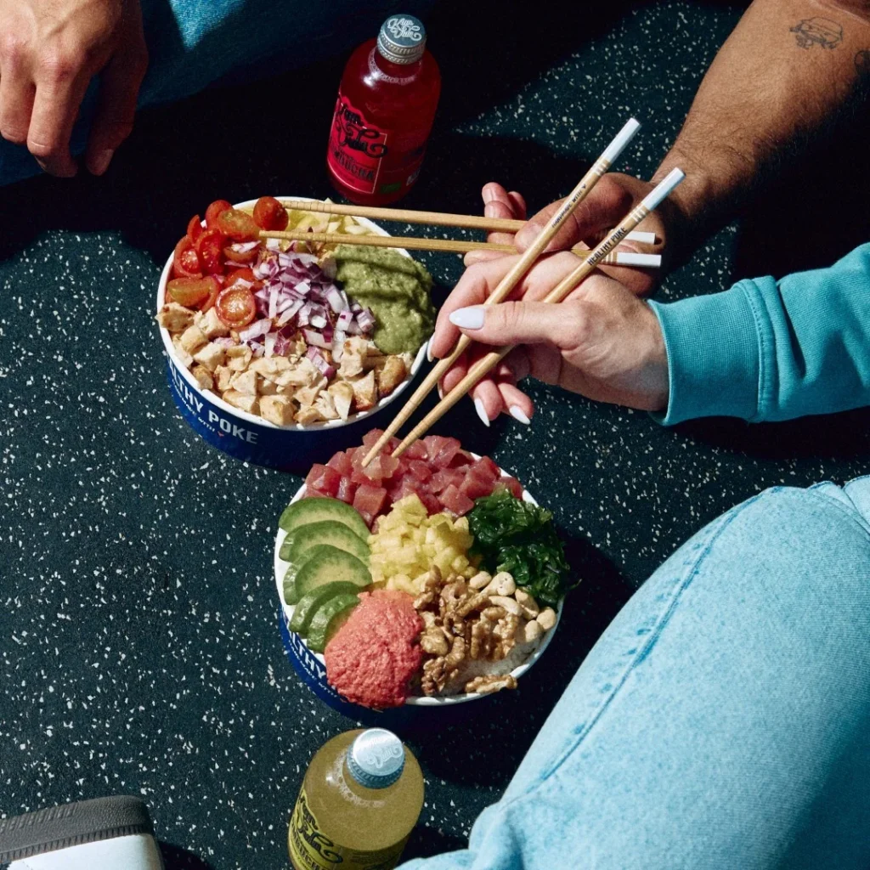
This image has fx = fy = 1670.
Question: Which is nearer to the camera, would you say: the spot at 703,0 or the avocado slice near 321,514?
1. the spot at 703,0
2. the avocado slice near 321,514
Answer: 2. the avocado slice near 321,514

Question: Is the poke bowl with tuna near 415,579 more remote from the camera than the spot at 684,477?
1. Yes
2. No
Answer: 2. No

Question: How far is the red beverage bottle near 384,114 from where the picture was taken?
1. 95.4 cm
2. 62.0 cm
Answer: 1. 95.4 cm

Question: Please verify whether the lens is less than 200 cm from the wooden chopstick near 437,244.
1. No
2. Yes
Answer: 2. Yes

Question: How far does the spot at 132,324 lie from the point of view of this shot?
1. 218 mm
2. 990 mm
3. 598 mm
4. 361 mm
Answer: 2. 990 mm

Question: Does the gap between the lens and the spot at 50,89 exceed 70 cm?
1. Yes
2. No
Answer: 1. Yes

